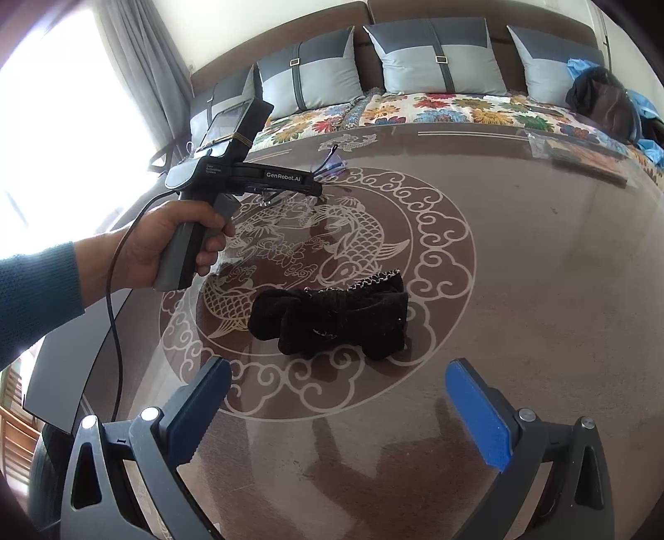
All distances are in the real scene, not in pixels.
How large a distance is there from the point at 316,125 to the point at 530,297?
885mm

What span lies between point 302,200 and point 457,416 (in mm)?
290

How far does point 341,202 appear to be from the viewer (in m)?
0.28

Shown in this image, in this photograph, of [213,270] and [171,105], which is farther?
[171,105]

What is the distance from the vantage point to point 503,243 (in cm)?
18.5

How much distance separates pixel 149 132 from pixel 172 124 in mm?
191

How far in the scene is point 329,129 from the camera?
729 millimetres

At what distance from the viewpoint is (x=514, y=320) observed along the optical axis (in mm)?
144

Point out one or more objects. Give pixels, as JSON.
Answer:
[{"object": "glasses", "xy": [328, 166]}]

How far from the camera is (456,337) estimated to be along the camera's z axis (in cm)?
15.2

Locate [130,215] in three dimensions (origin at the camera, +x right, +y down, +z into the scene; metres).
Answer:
(-0.345, -0.116, 0.315)

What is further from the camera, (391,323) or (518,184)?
(518,184)

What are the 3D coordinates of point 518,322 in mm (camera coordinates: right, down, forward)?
(125, 25, 142)

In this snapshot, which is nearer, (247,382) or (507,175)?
(247,382)

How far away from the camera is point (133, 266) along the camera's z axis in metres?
0.18

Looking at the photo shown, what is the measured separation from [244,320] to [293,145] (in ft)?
1.43

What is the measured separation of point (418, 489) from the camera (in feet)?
0.33

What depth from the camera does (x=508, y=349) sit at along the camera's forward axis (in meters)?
0.13
